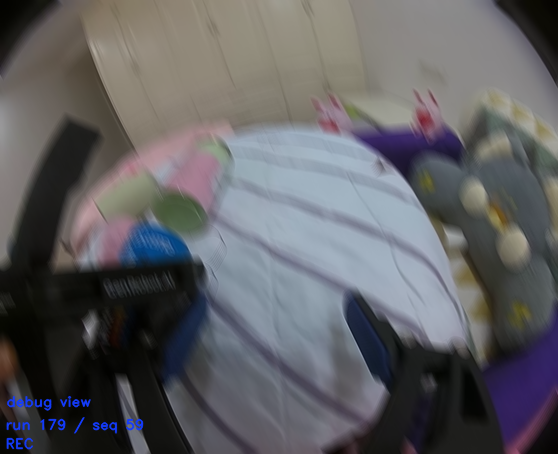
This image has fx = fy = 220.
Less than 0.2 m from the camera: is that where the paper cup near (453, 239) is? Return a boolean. false
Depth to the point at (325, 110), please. 0.513 m
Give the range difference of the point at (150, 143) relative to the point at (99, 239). 1.565 m
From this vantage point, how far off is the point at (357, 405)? 0.091 m
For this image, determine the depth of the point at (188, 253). 0.175 m
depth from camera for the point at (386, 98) 1.170 m
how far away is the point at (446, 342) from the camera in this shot 0.103 m
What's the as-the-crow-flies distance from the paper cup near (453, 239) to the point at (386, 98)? 1.325 m
